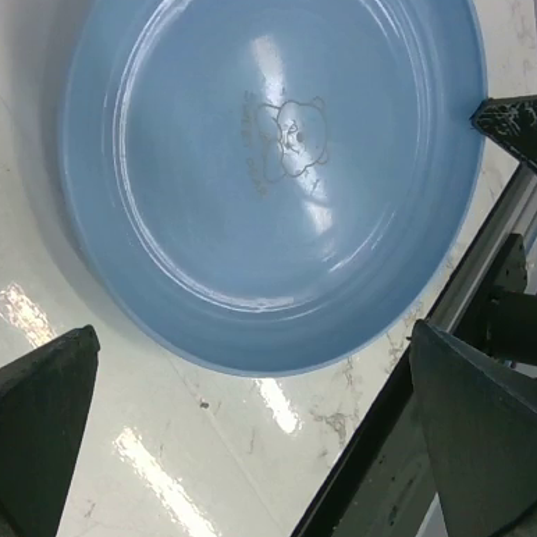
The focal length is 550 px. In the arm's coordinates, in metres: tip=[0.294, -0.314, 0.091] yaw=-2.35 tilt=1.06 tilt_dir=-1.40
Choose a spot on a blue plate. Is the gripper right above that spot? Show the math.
Blue plate: pixel (271, 146)
Going straight down, the gripper lands at: (118, 311)
Offset right in the picture ≈ 0.076 m
Offset up in the picture ≈ 0.064 m
Picture right, in the arm's axes = (cos(yaw), sin(yaw)) = (cos(-2.35), sin(-2.35)) = (-0.703, -0.711)
Picture up, in the arm's axes = (-sin(yaw), cos(yaw)) = (0.711, -0.703)
Move = offset right × picture right + offset up × picture up = 0.076 × (-0.703, -0.711) + 0.064 × (0.711, -0.703) = (-0.008, -0.099) m
New position = tip + move = (0.294, -0.314) + (-0.008, -0.099) = (0.286, -0.413) m
Distance to move = √((-0.008)² + (-0.099)²) = 0.099 m
Lined up (within 0.02 m)? 0.099 ≥ 0.02, so no
